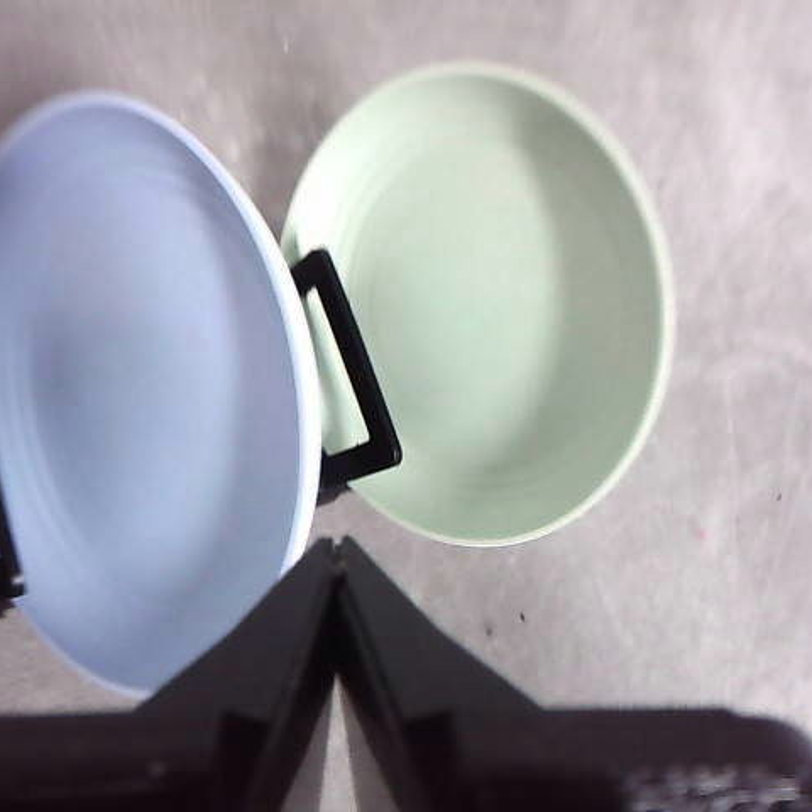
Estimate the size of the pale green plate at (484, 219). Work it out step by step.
True size ~ 18.5 cm
Edges: (423, 71), (557, 526)
Size in pixels = sqrt((557 - 423)**2 + (526 - 71)**2) = 474 px
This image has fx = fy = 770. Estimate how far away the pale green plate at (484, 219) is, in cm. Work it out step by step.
Distance from the camera = focal length * true size / size in pixels = 770 * 18.5 / 474 = 30.1 cm
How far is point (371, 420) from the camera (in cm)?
34.6
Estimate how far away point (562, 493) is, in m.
0.297
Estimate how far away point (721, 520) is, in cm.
51.5
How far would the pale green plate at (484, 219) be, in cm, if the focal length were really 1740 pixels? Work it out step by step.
Distance from the camera = focal length * true size / size in pixels = 1740 * 18.5 / 474 = 67.9 cm
